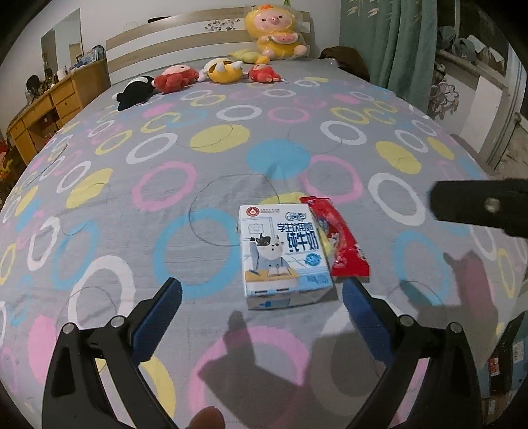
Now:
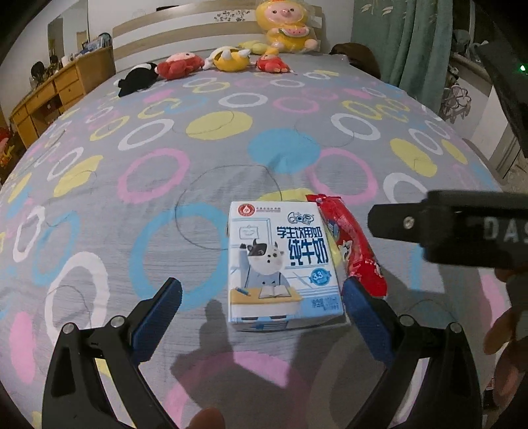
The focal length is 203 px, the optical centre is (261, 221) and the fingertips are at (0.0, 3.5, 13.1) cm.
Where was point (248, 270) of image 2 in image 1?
[258, 256]
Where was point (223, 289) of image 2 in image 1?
[235, 276]
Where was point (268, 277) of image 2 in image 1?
[273, 261]
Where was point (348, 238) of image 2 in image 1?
[336, 231]
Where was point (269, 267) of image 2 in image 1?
[273, 254]
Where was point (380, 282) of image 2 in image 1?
[363, 264]
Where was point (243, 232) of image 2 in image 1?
[251, 228]
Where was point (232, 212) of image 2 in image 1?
[241, 214]
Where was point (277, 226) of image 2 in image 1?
[277, 223]
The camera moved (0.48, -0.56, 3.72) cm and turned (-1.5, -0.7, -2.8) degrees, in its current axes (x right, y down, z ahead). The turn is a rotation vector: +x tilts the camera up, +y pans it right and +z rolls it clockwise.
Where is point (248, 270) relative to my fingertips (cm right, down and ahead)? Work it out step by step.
In image 1: (258, 256)
Lens distortion: small
With the camera's turn undone = (258, 256) rotated by (1.5, 0.7, 2.8) degrees = (259, 250)
Disparity in y = 250 - 270 = -20 px
Pixels from centre = 250 - 221 = 29 px
Depth = (focal length * move down - pixels from centre * move ahead) / disparity = (203 * (-0.56) - 29 * 3.72) / (-20) = (-113.68 - 107.88) / (-20) = -221.56 / (-20) = 11.1 cm
Right of the camera = (x - centre x) * depth / focal length = (248 - 261) * 11.1 / 203 = -0.7 cm
Down from the camera = (y - centre y) * depth / focal length = (270 - 221) * 11.1 / 203 = 2.7 cm
From the fingertips = (right, down, depth) - fingertips = (-0.7, 2.7, 11.1) - (0.0, 3.5, 13.1) = (-0.7, -0.8, -2.0) cm
Would closing now pinch that exact spot? maybe
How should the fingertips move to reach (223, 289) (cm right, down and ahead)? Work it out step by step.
In image 1: (235, 276)
Lens distortion: too large to triangulate
Depth by eye ≈ 14.4 cm
Right of the camera ≈ -2.8 cm
Down from the camera ≈ 5.0 cm
From the fingertips = (right, down, depth) - fingertips = (-2.8, 5.0, 14.4) - (0.0, 3.5, 13.1) = (-2.8, 1.5, 1.3) cm
Would closing now pinch that exact spot? no
